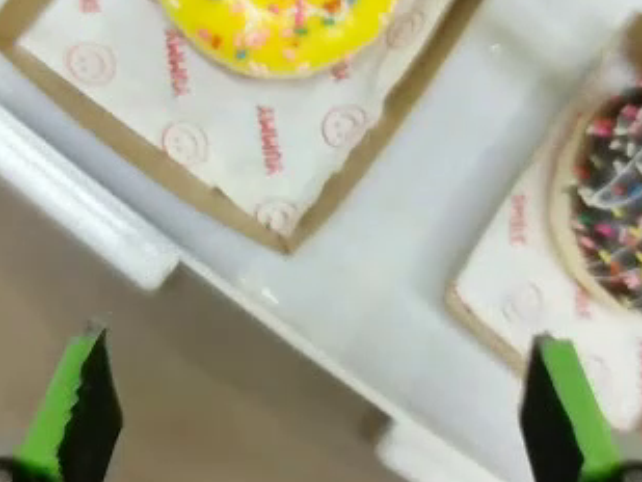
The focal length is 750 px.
Range to the spot at pixel [638, 144]?
26.7 cm
is the spot at pixel [489, 468] further away than 20 cm from cam
yes
please estimate depth for the spot at pixel [607, 42]
29.9 cm
